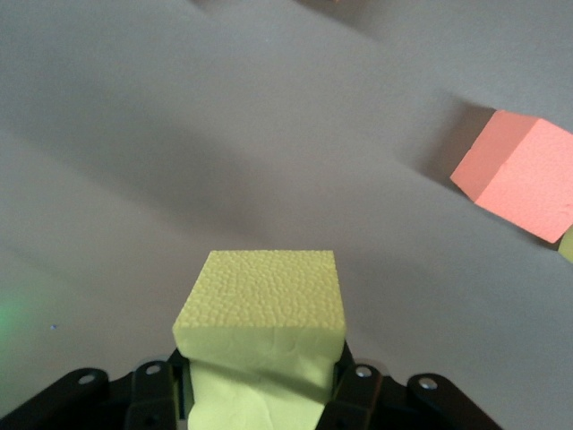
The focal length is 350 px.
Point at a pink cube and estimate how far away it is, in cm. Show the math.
Position in the image: (516, 170)
Edges: (503, 217), (551, 124)
Size in pixels = √((551 - 503)² + (217 - 124)²) = 105 px
Actual size ≈ 5.9 cm
Distance from the camera = focal length × actual size / size in pixels = 350 × 5.9 / 105 = 19.7 cm
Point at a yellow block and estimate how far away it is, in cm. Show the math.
Position in the image: (260, 329)
Edges: (175, 340), (343, 340)
Size in pixels = 343 - 175 = 168 px
Actual size ≈ 5.8 cm
Distance from the camera = focal length × actual size / size in pixels = 350 × 5.8 / 168 = 12.1 cm
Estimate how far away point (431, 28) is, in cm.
24.0
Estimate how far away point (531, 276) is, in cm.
29.6
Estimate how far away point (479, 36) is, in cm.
23.7
